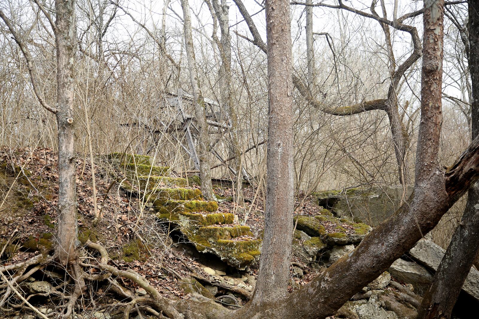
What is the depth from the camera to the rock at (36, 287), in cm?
425.4
